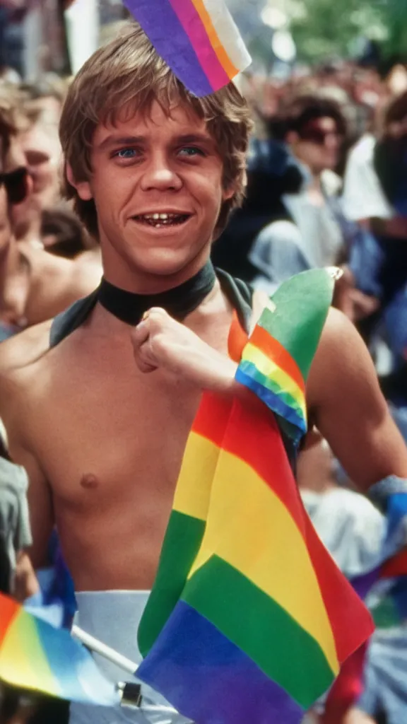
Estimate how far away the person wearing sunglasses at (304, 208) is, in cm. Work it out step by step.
Edge pixels: (322, 98), (269, 292)
Actual span: about 23.5 cm
Apparent span = sqrt((322 - 269)^2 + (292 - 98)^2) = 201 px
Focal length: about 2920 px
Depth = focal length * actual span / apparent span = 2920 * 23.5 / 201 = 341.4 cm
